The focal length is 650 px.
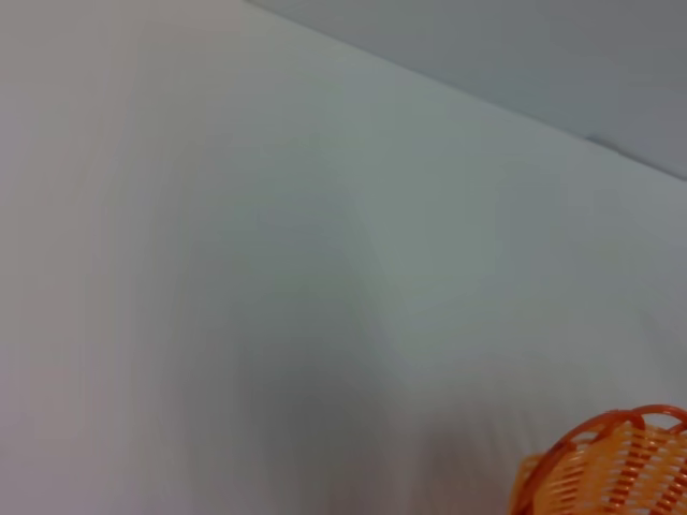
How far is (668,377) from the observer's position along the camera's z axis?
1.314 feet

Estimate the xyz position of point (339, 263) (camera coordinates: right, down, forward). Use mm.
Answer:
(2, 1, 281)

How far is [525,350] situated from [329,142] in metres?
0.143

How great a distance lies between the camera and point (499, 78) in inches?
16.39

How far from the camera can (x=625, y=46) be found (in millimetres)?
411

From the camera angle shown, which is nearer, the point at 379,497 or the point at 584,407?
the point at 379,497

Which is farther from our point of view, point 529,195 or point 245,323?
point 529,195

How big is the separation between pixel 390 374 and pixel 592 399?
13.5 cm

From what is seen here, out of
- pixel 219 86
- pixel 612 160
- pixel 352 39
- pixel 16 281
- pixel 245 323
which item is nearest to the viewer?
pixel 16 281

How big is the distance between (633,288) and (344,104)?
0.233m

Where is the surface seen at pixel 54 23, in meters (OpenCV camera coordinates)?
(-0.109, -0.092, 0.255)

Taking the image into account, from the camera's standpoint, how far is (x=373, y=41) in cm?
36.9

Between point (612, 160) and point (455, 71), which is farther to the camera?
point (612, 160)

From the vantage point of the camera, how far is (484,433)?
0.283m

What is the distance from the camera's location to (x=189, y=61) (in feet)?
0.945

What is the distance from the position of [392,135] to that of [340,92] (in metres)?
0.036

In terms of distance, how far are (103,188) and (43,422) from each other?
0.280 ft

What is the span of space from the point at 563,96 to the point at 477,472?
11.10 inches

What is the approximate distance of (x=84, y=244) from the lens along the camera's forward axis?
21.7 centimetres

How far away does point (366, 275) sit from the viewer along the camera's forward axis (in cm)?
28.7

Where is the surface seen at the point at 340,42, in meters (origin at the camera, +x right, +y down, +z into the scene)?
(0.003, -0.122, 0.366)

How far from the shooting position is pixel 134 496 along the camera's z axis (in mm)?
187

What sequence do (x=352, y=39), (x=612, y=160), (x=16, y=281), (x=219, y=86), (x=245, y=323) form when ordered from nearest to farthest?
(x=16, y=281), (x=245, y=323), (x=219, y=86), (x=352, y=39), (x=612, y=160)
